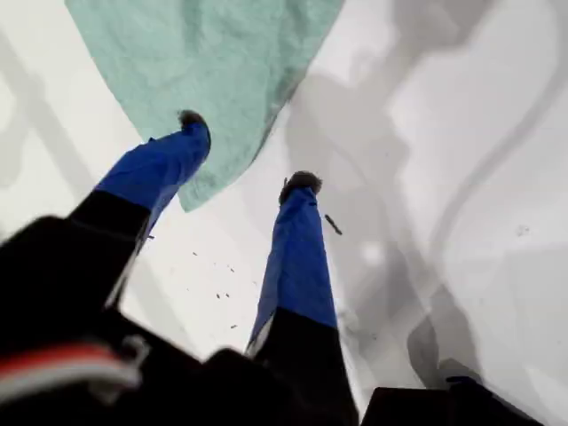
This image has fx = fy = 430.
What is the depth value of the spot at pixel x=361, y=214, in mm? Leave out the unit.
256

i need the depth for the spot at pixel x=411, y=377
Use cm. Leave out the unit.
26.8

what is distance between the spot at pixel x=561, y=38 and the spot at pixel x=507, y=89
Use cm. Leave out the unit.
2.8

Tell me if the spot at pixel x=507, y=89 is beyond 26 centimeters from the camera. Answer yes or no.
No

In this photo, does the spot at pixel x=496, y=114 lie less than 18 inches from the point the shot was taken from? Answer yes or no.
Yes

